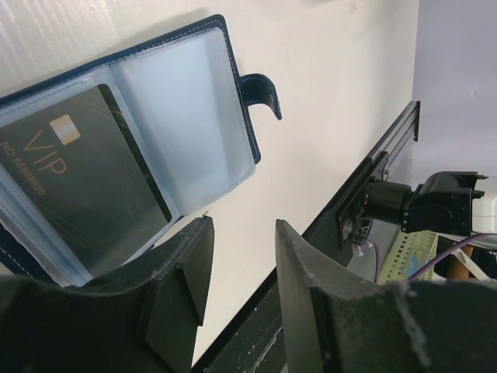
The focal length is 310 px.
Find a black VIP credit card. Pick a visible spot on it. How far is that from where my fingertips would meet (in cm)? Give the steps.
Where the fingertips would meet: at (242, 222), depth ≈ 15.0 cm
Black VIP credit card: at (71, 155), depth ≈ 13.3 cm
Ahead = object depth - fingertip depth = 13.3 - 15.0 = -1.7 cm
Right of the fingertips ≈ -7.5 cm
Down from the fingertips ≈ -3.1 cm
Total distance = √(ahead² + right² + down²) = √((-1.7)² + (-7.5)² + (-3.1)²) = 8.3 cm
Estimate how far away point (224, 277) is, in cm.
25.2
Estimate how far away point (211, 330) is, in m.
0.254
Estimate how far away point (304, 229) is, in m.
0.351
